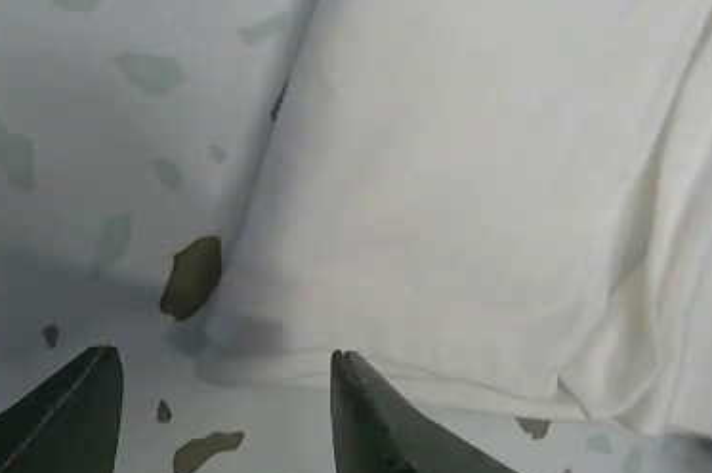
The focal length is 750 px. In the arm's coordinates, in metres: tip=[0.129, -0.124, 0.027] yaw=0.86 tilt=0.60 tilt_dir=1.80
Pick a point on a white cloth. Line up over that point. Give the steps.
White cloth: at (560, 184)
Where the gripper would land: (188, 321)
Error right in the picture ≈ 0.104 m
Error up in the picture ≈ 0.021 m
Picture right, in the arm's axes = (cos(yaw), sin(yaw)) = (cos(0.86), sin(0.86)) = (0.652, 0.758)
Picture up, in the arm's axes = (-sin(yaw), cos(yaw)) = (-0.758, 0.652)
Move = error right · picture right + error up · picture up = 0.104 · (0.652, 0.758) + 0.021 · (-0.758, 0.652) = (0.052, 0.093) m
New position = tip + move = (0.129, -0.124) + (0.052, 0.093) = (0.181, -0.031) m
Distance to move = √(0.052² + 0.093²) = 0.107 m
Lined up to begin with (within 0.02 m)? 0.107 ≥ 0.02, so no
